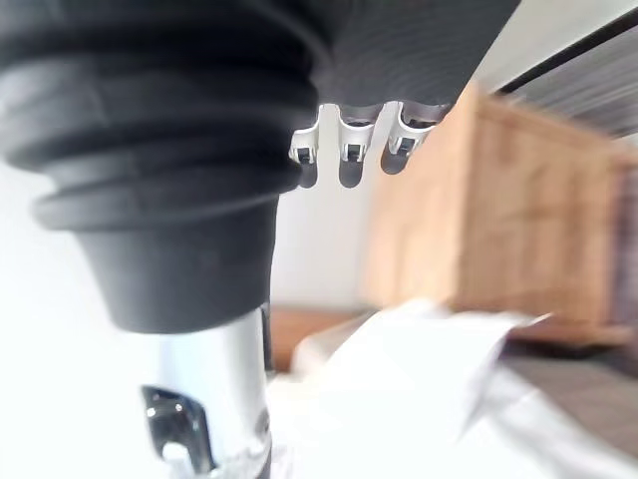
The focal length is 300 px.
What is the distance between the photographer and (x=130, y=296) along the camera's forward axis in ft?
0.190

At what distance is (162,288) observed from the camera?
2.27 inches

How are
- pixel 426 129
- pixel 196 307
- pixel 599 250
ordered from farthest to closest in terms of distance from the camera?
1. pixel 599 250
2. pixel 426 129
3. pixel 196 307

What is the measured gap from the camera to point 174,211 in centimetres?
5.2

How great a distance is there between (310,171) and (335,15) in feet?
0.353

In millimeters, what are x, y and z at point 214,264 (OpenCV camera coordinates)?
(-19, 3, 60)

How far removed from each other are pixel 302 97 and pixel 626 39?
77.6 cm

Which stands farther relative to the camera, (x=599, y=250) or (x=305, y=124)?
(x=599, y=250)

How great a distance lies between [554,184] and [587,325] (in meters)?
0.246

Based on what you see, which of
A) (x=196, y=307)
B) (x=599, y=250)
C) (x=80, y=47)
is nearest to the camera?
(x=80, y=47)

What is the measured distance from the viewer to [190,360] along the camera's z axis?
0.205 feet

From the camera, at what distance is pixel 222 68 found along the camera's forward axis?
0.048 m

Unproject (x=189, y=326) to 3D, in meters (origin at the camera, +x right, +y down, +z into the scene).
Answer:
(-0.025, 0.015, 0.061)

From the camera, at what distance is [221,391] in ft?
0.211

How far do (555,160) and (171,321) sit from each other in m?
0.658

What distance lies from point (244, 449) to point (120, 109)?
70mm

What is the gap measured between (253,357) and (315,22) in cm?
6.9

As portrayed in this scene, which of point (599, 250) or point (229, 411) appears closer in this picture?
point (229, 411)

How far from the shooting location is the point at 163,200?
5.0 cm

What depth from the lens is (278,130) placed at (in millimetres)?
60

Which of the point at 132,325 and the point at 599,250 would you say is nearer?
the point at 132,325

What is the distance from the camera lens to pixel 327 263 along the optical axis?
2.585 ft

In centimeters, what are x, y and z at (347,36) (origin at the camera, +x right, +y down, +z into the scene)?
(0.8, -4.6, 6.5)
